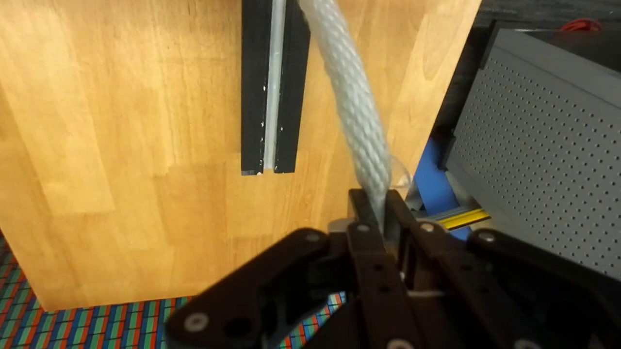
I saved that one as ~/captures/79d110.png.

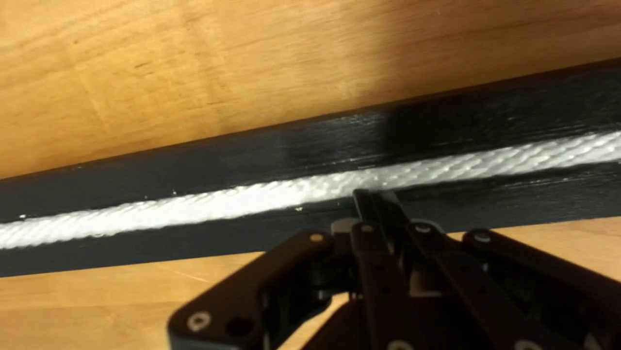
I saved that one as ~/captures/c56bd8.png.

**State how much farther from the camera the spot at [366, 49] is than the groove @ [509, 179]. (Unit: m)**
About 0.042m.

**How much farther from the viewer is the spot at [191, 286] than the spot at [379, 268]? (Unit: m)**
About 0.209m.

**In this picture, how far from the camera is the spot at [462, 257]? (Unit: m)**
About 0.103m.

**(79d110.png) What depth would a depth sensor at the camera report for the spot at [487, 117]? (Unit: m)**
About 1.146m.

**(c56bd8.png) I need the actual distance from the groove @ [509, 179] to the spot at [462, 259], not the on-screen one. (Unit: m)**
About 0.080m.

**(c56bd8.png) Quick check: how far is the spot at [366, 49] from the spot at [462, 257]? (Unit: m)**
About 0.140m.

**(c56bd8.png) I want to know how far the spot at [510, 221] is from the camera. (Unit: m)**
About 0.171m.

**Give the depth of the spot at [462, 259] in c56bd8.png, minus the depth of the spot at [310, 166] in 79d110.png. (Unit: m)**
-0.429m.

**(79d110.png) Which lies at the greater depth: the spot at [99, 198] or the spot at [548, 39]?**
The spot at [548, 39].

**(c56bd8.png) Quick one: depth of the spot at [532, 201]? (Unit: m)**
About 0.165m.

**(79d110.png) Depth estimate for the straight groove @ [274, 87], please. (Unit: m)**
About 0.386m.

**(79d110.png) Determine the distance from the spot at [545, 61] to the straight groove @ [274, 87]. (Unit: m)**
About 0.874m.

